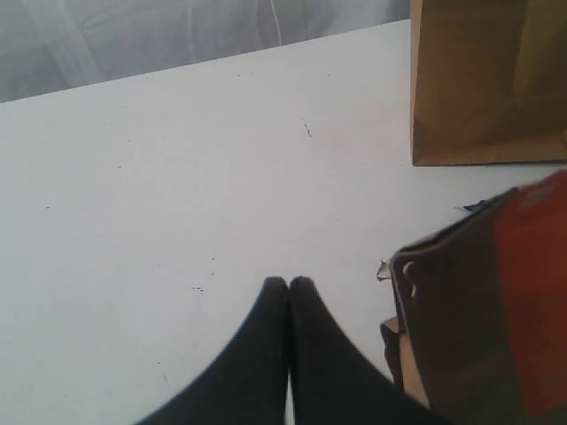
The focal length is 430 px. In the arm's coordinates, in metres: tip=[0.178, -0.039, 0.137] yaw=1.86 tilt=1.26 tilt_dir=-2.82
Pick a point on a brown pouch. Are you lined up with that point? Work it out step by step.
Brown pouch: at (489, 62)
Spot straight below the gripper: below the picture
Offset right in the picture ≈ 0.151 m
Offset up in the picture ≈ 0.246 m
Picture right, in the arm's axes = (cos(yaw), sin(yaw)) = (cos(1.86), sin(1.86)) = (-0.285, 0.958)
Picture up, in the arm's axes = (-sin(yaw), cos(yaw)) = (-0.958, -0.285)
Move = offset right × picture right + offset up × picture up = 0.151 × (-0.285, 0.958) + 0.246 × (-0.958, -0.285) = (-0.279, 0.075) m
Goal = tip + move = (0.178, -0.039) + (-0.279, 0.075) = (-0.101, 0.036) m
Distance to move = √((-0.279)² + 0.075²) = 0.289 m
Lined up (within 0.02 m)? 0.289 ≥ 0.02, so no
